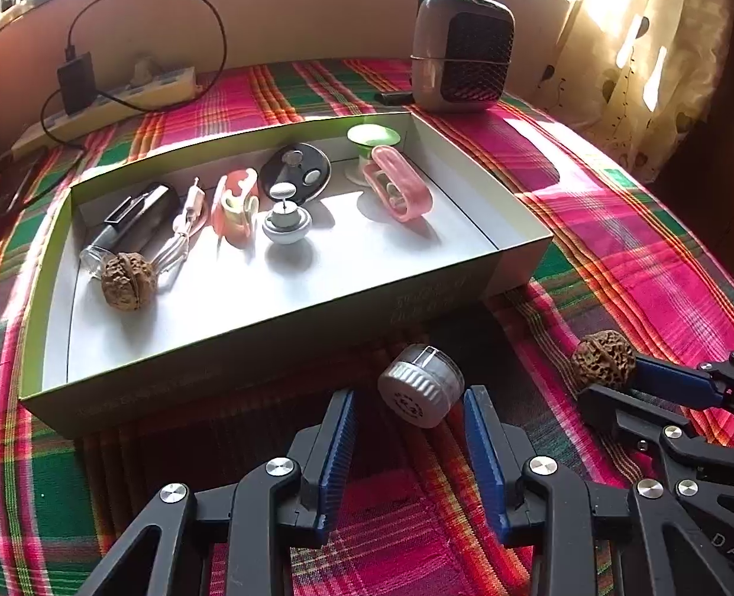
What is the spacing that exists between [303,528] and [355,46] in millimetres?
600

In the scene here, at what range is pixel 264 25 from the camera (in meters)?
0.398

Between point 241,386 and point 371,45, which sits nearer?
point 241,386

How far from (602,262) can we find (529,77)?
62.0 cm

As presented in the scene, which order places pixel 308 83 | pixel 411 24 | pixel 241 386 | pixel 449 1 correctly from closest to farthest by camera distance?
pixel 241 386 → pixel 449 1 → pixel 308 83 → pixel 411 24

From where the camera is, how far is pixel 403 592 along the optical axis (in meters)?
0.092

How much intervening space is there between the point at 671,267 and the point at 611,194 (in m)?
0.097

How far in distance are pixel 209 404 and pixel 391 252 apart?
117mm

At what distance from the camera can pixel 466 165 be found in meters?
0.205

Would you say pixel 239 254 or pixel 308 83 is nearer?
pixel 239 254

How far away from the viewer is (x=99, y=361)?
0.439 feet

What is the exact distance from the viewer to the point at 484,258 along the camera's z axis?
14.4 cm

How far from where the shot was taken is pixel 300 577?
93 mm

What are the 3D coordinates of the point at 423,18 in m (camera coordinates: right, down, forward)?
(0.044, -0.264, 0.268)

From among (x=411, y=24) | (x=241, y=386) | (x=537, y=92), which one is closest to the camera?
(x=241, y=386)

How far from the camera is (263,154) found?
0.214 meters

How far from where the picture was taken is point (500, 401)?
5.57 inches

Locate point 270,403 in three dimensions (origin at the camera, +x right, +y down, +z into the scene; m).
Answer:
(-0.038, 0.040, 0.134)

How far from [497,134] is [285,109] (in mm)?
212

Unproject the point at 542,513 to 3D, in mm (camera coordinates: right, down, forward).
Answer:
(36, 47, 62)

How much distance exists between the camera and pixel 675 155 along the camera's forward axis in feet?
1.840

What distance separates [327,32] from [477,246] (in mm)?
457
